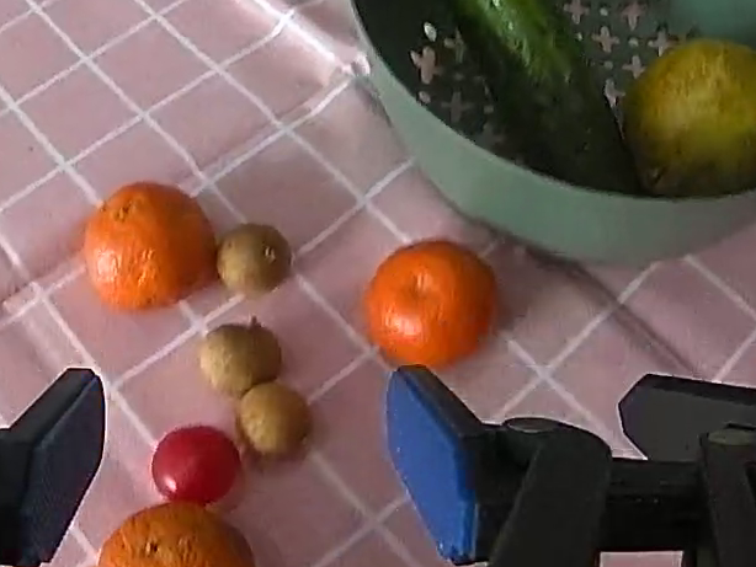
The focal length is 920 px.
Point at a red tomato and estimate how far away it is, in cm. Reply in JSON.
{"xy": [197, 465], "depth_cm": 27.0}
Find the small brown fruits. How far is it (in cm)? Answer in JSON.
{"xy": [240, 358], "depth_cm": 29.0}
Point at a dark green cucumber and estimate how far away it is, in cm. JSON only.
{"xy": [511, 26], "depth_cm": 31.3}
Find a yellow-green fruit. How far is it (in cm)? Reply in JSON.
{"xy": [708, 118], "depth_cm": 28.8}
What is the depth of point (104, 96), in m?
0.39
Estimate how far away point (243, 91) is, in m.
0.38
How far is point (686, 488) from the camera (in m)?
0.09
